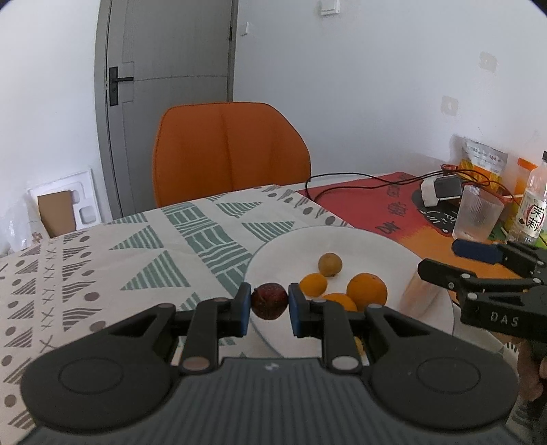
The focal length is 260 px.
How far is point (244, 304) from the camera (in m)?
0.108
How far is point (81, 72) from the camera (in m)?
0.904
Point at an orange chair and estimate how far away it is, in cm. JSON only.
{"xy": [229, 150], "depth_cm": 71.1}
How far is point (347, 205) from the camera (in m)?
0.474
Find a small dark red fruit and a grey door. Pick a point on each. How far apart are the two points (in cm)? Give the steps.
Small dark red fruit: at (269, 300), depth ≈ 12.7 cm
Grey door: at (164, 68), depth ≈ 119.1 cm
Difference in the image plane ≈ 116.7 cm
Depth difference = 119.1 - 12.7 = 106.4 cm
Total distance = √(difference in the image plane² + depth difference²) = √(116.7² + 106.4²) = 157.9 cm
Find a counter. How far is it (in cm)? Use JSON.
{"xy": [136, 259], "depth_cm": 28.1}
